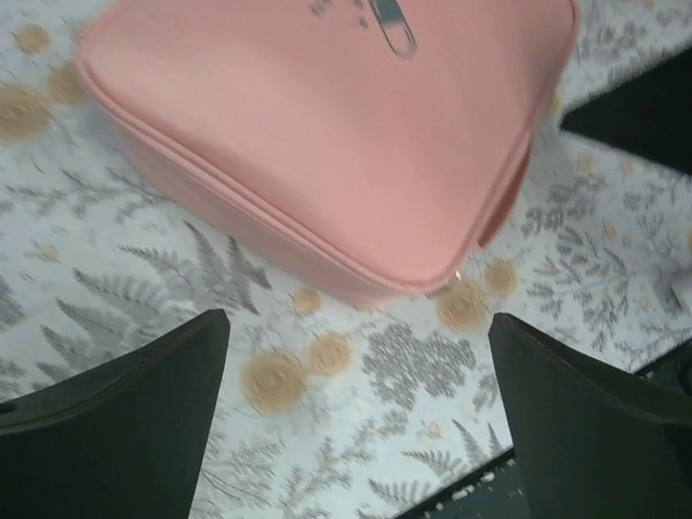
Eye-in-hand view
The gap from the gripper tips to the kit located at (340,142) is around 4.7 inches.
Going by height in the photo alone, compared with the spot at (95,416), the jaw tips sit higher.
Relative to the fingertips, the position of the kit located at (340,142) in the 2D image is higher.
